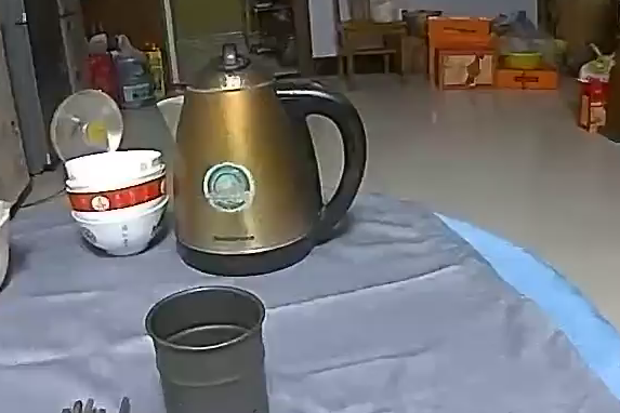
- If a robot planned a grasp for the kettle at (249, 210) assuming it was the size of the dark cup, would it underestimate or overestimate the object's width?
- Underestimate.
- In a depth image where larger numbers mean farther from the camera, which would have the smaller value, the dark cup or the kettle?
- The dark cup.
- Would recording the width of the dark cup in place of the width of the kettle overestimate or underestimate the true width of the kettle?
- Underestimate.
